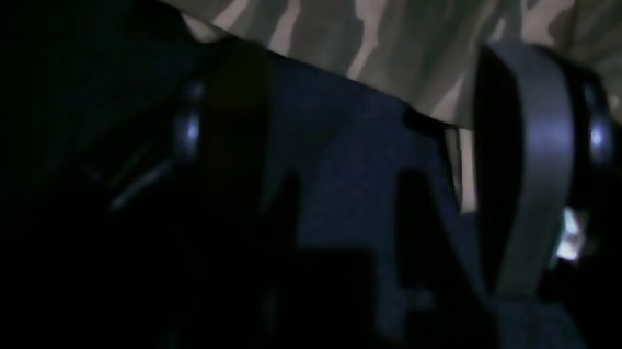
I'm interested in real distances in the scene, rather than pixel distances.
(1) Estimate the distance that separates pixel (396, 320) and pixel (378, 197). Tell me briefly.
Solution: I get 4.8 centimeters.
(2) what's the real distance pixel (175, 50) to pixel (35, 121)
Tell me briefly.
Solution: ~7.9 centimeters
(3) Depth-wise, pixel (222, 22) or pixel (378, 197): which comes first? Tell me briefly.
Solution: Pixel (378, 197) is closest.
